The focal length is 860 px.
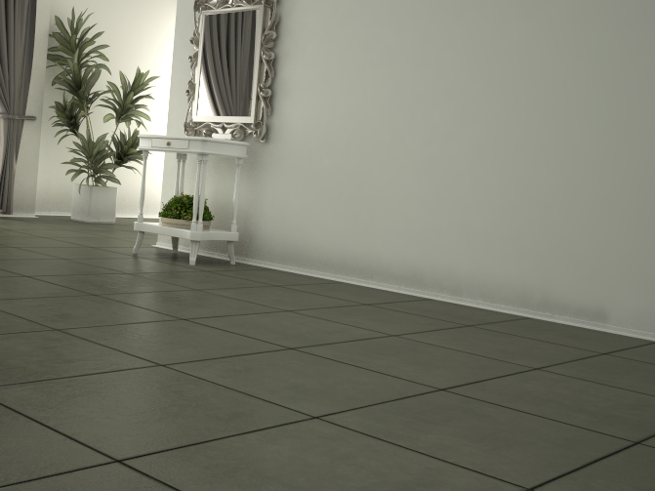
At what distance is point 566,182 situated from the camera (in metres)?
4.35

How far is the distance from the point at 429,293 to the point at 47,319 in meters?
2.34

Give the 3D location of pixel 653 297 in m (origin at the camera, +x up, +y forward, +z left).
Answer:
(-0.23, 4.09, -1.49)

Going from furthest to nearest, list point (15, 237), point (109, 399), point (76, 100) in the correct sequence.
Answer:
point (76, 100), point (15, 237), point (109, 399)

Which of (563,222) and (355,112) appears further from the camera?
(355,112)

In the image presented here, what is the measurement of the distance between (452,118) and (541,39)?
2.07 ft

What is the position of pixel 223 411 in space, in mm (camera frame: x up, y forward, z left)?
(-417, 2177, 263)

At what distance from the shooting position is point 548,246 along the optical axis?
4412 mm

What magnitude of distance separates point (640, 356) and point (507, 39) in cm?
182

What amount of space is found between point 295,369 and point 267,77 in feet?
10.8

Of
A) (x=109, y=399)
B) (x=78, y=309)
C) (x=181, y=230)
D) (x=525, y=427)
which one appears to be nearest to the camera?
(x=109, y=399)

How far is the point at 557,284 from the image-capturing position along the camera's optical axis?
14.4 ft

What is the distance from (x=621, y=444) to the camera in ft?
7.42

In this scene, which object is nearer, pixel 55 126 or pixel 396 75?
pixel 396 75

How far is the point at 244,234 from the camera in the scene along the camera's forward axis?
579 cm

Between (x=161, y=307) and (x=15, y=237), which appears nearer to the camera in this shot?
(x=161, y=307)

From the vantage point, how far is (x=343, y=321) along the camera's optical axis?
3.75 metres

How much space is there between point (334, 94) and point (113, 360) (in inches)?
121

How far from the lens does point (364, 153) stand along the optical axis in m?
5.15

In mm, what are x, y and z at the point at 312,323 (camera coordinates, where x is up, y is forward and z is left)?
(-325, 3626, 63)

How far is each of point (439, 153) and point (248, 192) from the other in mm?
1506

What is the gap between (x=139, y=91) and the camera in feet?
27.8

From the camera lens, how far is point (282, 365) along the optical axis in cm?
277
